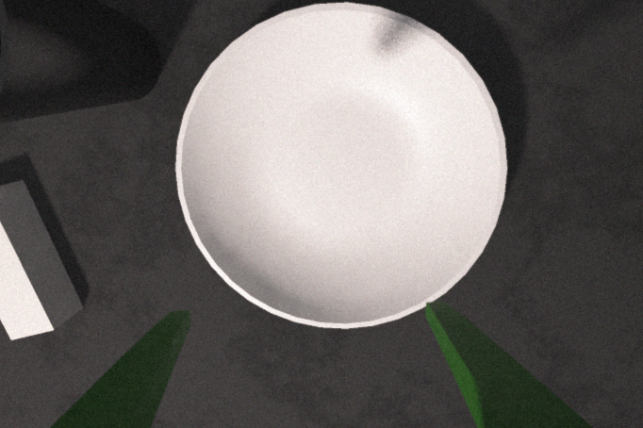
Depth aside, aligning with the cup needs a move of 8.9 cm left and 7.1 cm up.
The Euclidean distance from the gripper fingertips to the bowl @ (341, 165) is 12.2 cm.
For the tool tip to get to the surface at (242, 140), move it 3.5 cm left, 2.9 cm up and 12.3 cm forward.
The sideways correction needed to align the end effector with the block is 17.8 cm left.
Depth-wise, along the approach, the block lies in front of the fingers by 12.0 cm.
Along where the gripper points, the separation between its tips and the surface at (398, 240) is 10.8 cm.
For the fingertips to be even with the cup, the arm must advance 4.2 cm.
